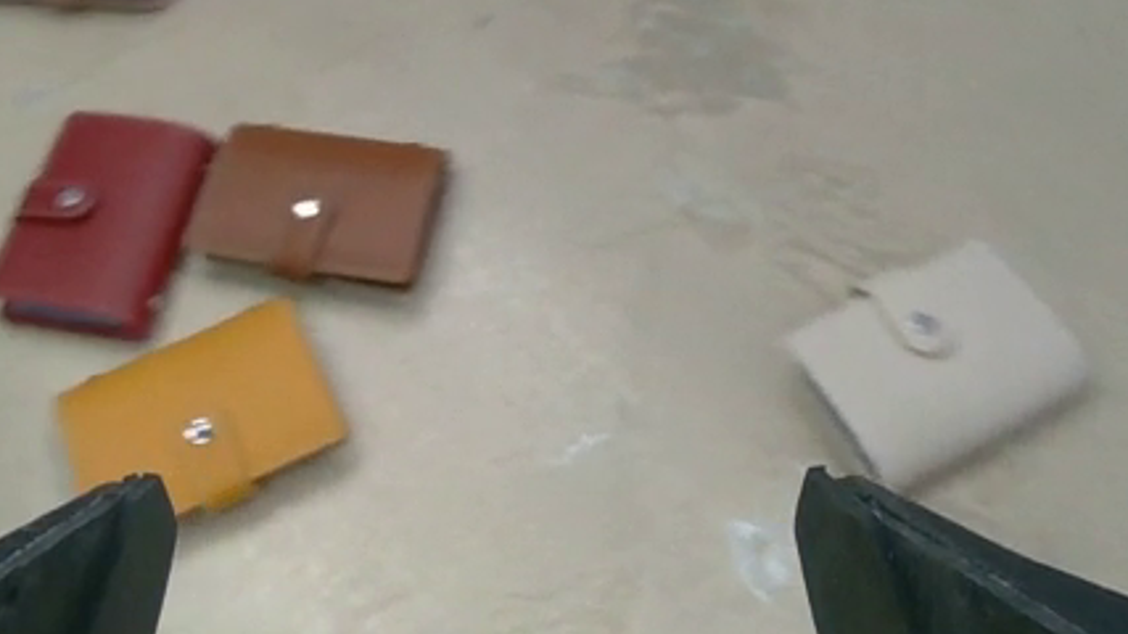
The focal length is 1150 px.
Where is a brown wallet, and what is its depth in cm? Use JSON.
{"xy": [313, 207], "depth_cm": 51.3}
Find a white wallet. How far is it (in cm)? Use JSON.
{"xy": [944, 360], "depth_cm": 46.0}
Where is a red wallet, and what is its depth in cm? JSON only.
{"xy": [88, 254], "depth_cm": 50.9}
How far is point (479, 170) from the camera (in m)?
0.548
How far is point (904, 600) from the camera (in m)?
0.110
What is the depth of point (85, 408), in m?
0.470
